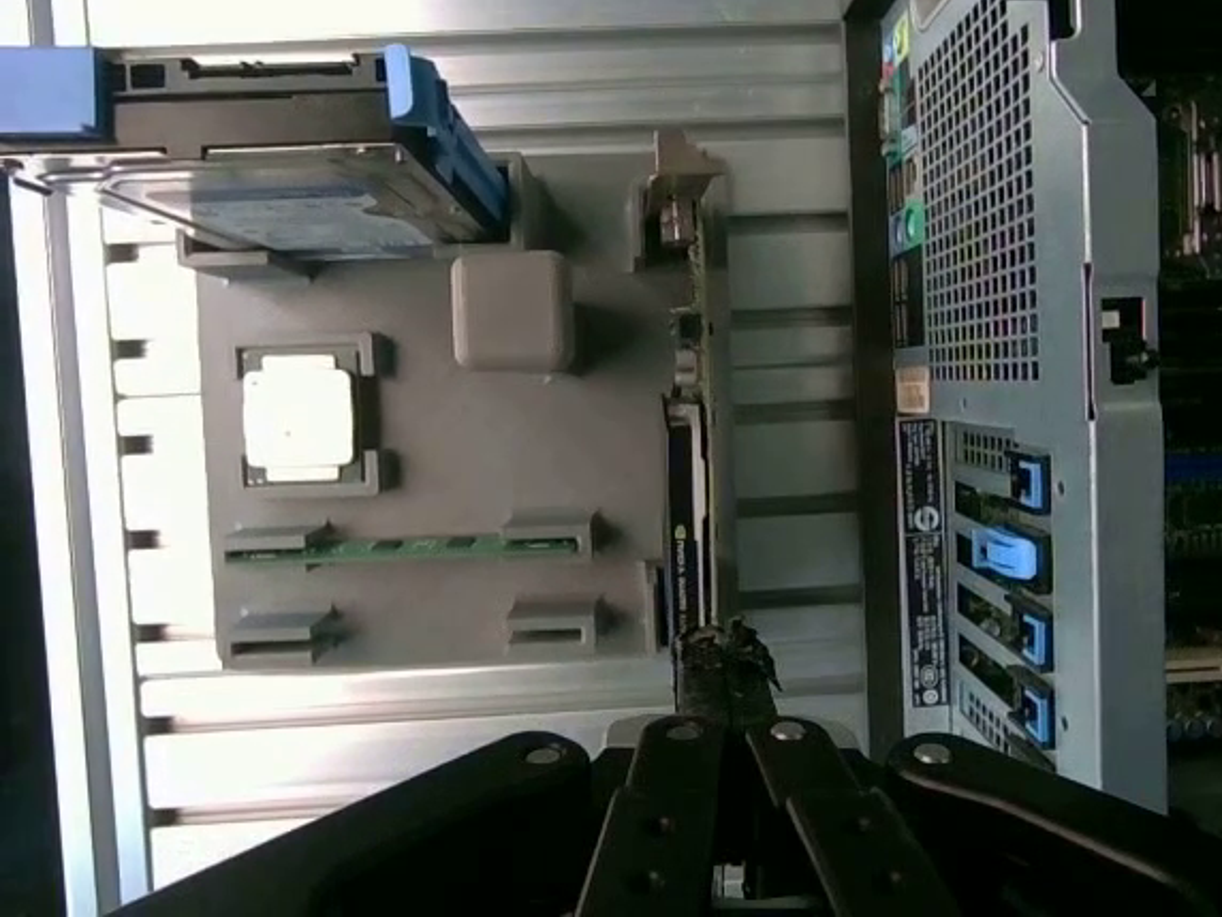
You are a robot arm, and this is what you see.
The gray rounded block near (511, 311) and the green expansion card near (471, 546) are 151 millimetres apart.
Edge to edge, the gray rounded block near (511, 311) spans 29 millimetres.
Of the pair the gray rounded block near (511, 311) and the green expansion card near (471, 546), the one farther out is the green expansion card.
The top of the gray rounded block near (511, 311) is 146 millimetres above the table.
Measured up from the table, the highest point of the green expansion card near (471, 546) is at 33 millimetres.
